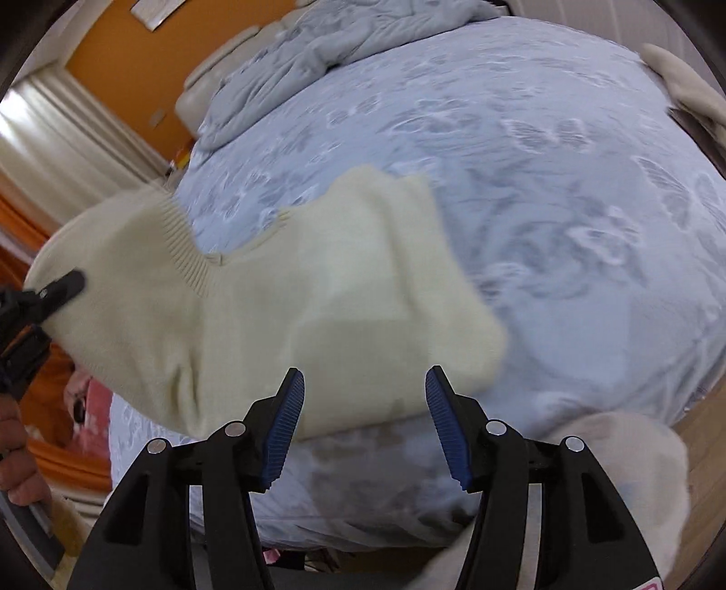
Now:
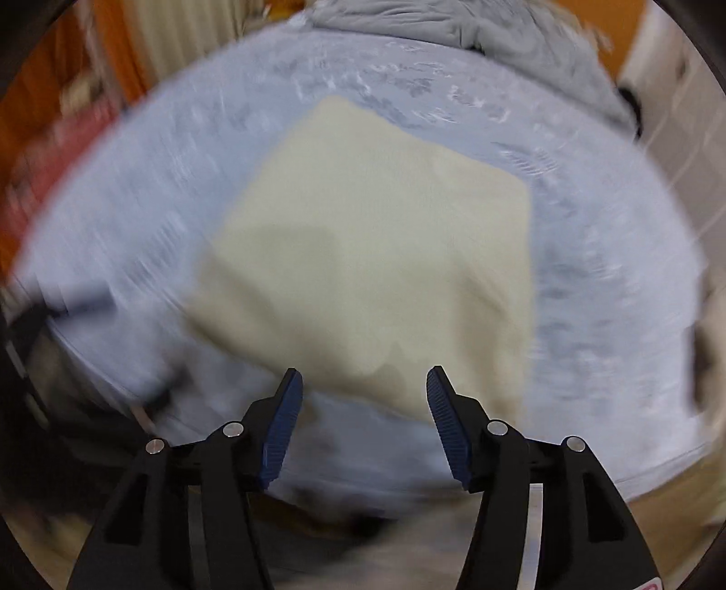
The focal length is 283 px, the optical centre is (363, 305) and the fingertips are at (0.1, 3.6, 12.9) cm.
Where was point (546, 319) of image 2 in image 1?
[506, 235]
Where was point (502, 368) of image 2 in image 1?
[484, 324]
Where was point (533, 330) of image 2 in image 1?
[496, 258]
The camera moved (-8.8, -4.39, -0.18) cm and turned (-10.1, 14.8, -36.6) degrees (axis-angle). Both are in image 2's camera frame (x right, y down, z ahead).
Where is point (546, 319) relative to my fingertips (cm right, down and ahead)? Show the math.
In image 1: (506, 235)
Lens distortion: too large to triangulate
Depth ≈ 23.6 cm
Right of the camera ≈ 18.1 cm
Down from the camera ≈ 1.4 cm
From the fingertips = (right, down, depth) - fingertips = (18.1, 1.4, 23.6) - (0.1, 3.6, 12.9) = (18.0, -2.2, 10.7) cm
Between the fingers? no
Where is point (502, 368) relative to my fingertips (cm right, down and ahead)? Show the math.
In image 1: (484, 324)
Lens distortion: too large to triangulate
Depth ≈ 21.0 cm
Right of the camera ≈ 11.6 cm
Down from the camera ≈ 5.3 cm
From the fingertips = (right, down, depth) - fingertips = (11.6, 5.3, 21.0) - (0.1, 3.6, 12.9) = (11.5, 1.7, 8.1) cm
Between the fingers? no
